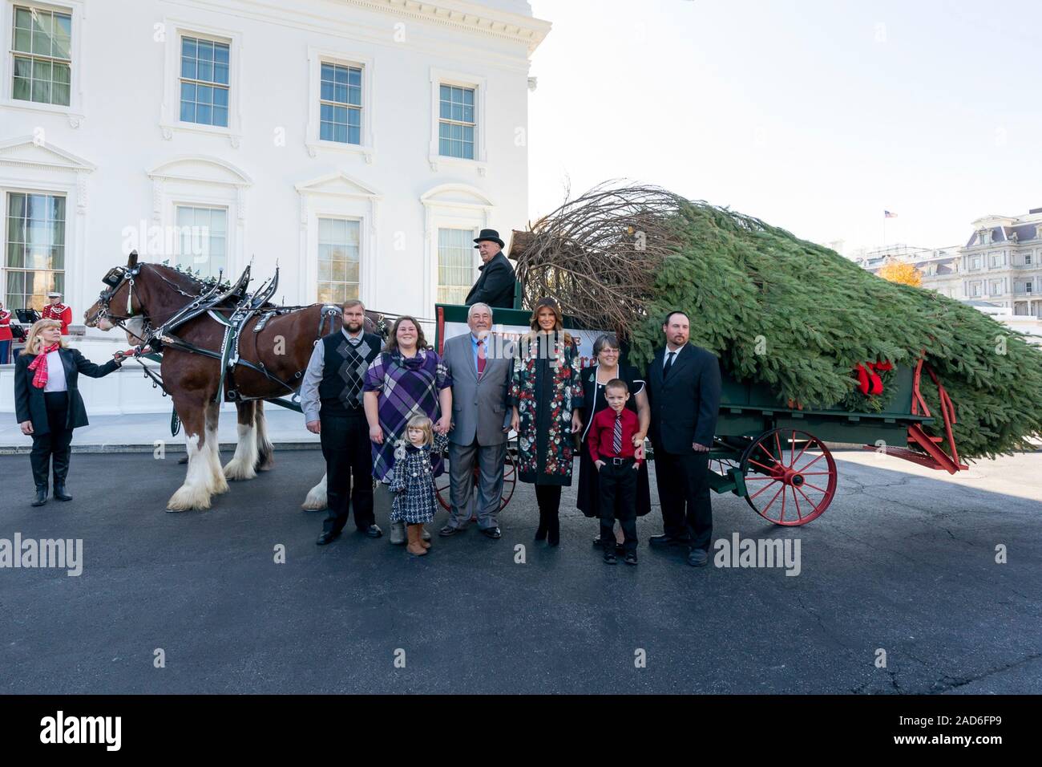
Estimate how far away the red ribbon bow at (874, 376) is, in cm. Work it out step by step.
Edges: (855, 369), (891, 369)
Physical span ≈ 30.7 cm
Span in pixels = 891 - 855 = 36 px
Focal length ≈ 560 px
Depth = focal length * physical span / span in pixels = 560 * 30.7 / 36 = 477.6 cm
